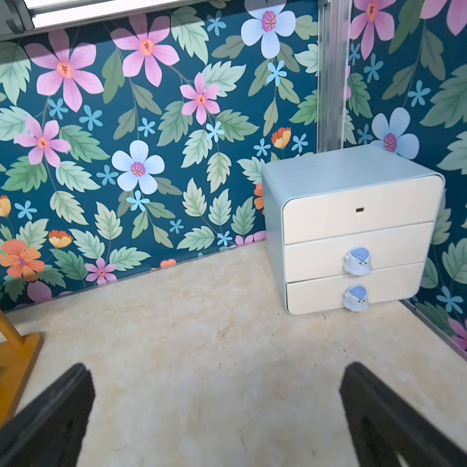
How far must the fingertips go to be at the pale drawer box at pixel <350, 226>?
9.7 inches.
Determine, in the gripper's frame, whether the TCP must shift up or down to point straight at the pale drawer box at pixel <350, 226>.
Down.
